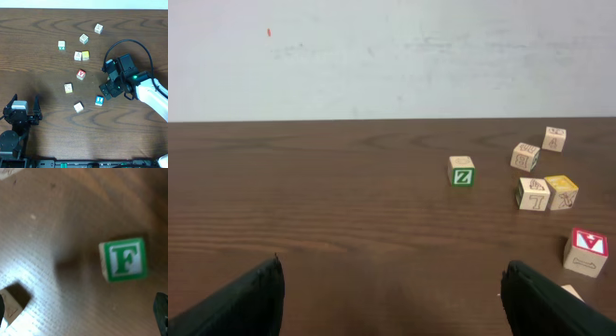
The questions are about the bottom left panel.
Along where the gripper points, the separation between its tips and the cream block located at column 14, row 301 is 43 mm.
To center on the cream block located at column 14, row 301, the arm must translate left.
